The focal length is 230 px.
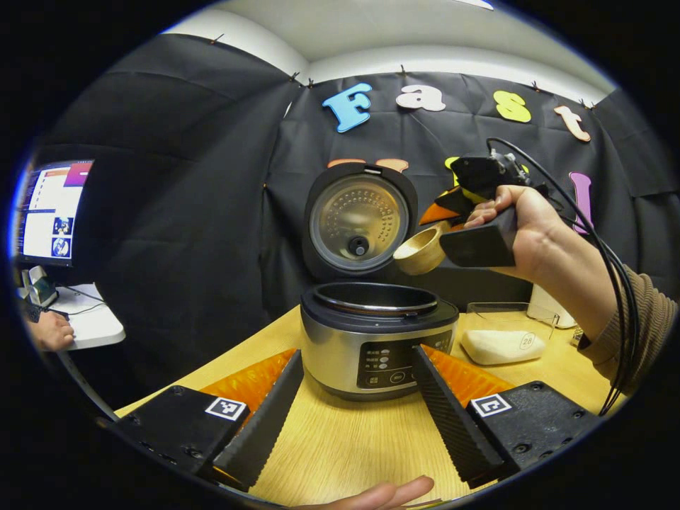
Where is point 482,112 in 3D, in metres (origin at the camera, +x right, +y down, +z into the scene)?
(0.554, -0.669, 0.591)

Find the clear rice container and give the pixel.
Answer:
[507,339]

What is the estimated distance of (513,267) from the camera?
150 millimetres

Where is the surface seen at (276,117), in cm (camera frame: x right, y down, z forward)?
(-31.5, -73.0, 83.7)

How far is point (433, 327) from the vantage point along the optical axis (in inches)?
8.40

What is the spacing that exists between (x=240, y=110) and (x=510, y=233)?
105.3 centimetres

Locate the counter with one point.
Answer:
(348,453)

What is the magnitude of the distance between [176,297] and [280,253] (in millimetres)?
441

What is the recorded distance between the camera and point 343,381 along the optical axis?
0.207 meters

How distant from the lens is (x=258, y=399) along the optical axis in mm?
80

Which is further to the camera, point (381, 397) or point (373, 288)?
point (373, 288)

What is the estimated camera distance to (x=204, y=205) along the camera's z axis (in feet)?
2.197

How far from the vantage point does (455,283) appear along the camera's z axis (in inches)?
25.65

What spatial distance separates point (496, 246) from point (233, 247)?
794 millimetres

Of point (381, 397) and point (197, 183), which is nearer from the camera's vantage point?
point (381, 397)

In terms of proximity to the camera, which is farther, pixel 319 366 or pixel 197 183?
pixel 197 183

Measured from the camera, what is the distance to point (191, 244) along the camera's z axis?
2.125 feet

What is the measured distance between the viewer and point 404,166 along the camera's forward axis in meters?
0.720

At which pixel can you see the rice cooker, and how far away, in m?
(378, 337), 0.200 m

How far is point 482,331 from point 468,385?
0.329 meters
